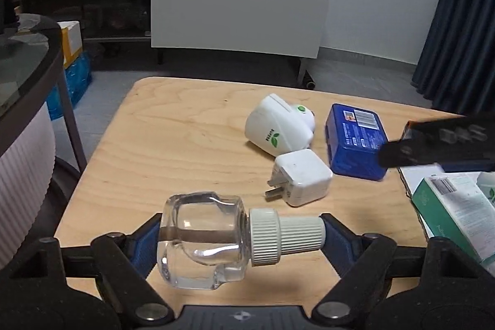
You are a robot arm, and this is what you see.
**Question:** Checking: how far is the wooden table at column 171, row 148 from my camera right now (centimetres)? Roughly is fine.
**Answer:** 29cm

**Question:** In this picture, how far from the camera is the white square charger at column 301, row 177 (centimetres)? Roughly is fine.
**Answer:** 24cm

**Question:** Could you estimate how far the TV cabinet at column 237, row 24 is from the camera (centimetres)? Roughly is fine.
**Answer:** 97cm

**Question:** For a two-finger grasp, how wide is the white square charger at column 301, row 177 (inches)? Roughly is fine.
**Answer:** 2in

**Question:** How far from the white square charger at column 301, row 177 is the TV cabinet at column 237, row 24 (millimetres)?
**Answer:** 856mm

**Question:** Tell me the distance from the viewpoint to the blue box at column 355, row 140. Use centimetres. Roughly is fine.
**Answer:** 28cm

